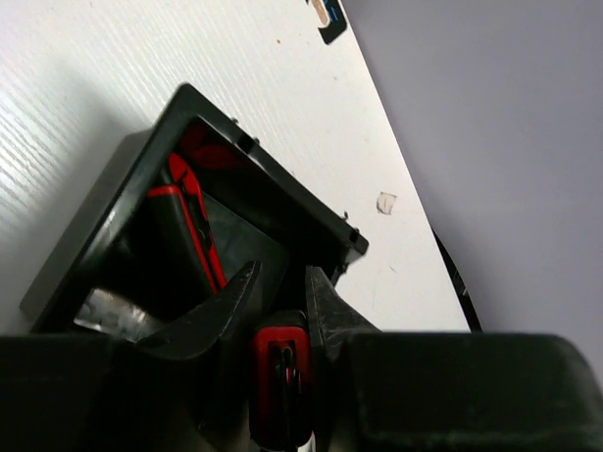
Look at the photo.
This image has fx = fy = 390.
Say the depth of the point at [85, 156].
19.4 centimetres.
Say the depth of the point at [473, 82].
31.5 centimetres.
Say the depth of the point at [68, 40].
18.5 centimetres.
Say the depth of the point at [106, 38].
19.6 centimetres.
